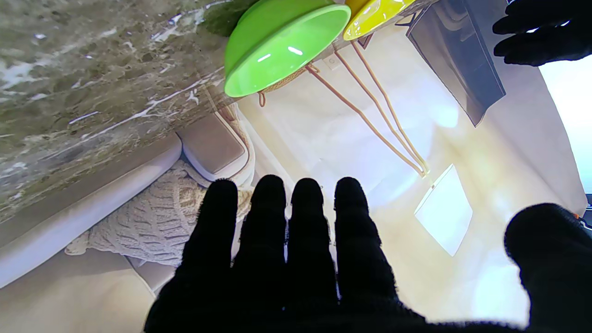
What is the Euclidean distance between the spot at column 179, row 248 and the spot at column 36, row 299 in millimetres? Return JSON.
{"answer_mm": 200}
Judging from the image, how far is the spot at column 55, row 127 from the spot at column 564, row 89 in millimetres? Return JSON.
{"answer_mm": 1646}
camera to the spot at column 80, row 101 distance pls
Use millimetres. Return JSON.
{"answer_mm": 222}
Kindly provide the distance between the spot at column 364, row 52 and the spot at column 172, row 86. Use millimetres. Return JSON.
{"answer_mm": 673}
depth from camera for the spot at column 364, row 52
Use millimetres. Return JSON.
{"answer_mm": 802}
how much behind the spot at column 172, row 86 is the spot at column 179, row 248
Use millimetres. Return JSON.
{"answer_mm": 130}
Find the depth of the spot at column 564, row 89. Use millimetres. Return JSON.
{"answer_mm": 1071}
